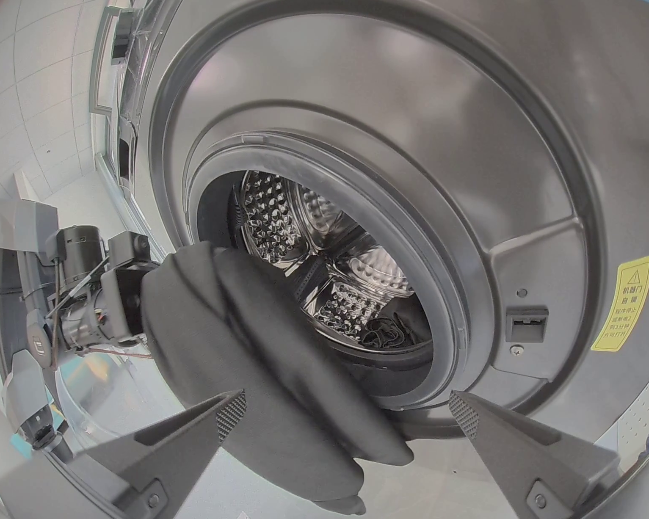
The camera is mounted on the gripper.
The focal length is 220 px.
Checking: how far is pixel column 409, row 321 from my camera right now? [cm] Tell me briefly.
Around 30.1 centimeters.

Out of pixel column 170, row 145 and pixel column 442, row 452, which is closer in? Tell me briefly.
Pixel column 170, row 145, by the look of it.

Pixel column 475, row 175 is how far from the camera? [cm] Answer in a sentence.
Pixel column 475, row 175 sits about 6.9 centimeters away.

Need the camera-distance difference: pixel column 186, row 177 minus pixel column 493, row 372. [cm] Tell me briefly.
By about 8.7 centimeters.

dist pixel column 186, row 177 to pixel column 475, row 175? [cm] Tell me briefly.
~23.4 centimeters

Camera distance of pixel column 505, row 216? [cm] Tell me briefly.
6.9 centimeters.

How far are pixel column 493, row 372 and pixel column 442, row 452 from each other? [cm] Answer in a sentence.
I get 23.7 centimeters.

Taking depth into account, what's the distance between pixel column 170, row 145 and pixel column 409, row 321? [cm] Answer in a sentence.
They're about 36.2 centimeters apart.

